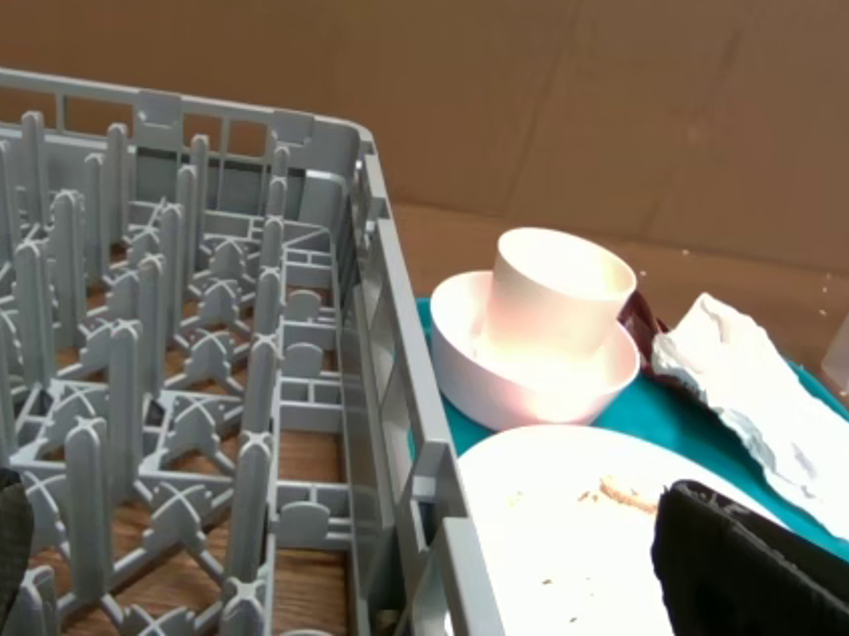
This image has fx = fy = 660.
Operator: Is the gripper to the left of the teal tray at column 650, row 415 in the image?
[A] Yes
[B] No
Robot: [A]
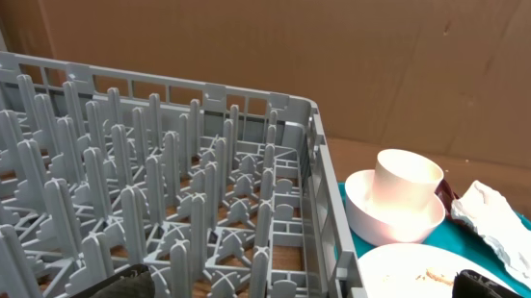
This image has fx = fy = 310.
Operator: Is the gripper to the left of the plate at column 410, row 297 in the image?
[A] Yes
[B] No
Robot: [A]
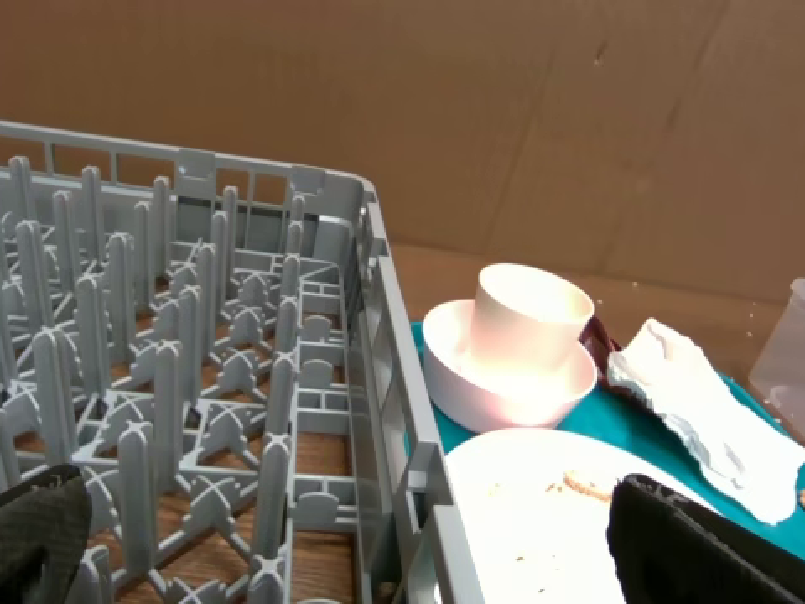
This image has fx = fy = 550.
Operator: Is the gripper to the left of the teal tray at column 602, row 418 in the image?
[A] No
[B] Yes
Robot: [B]
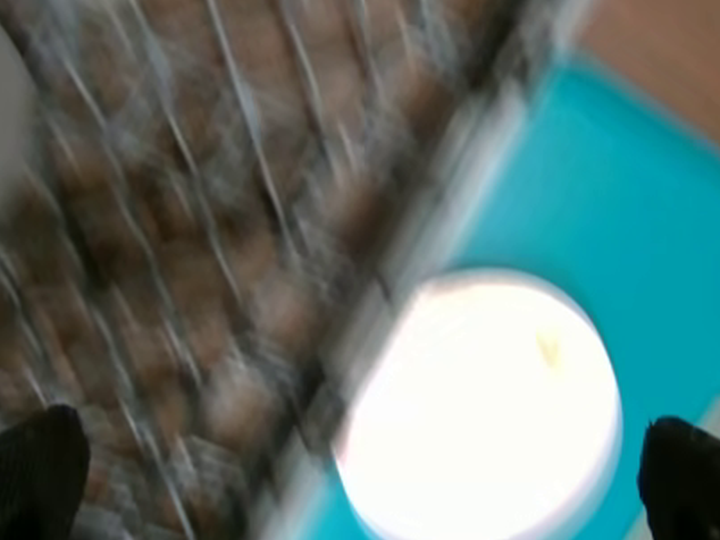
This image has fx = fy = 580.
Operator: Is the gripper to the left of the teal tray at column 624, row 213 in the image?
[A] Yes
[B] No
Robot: [A]
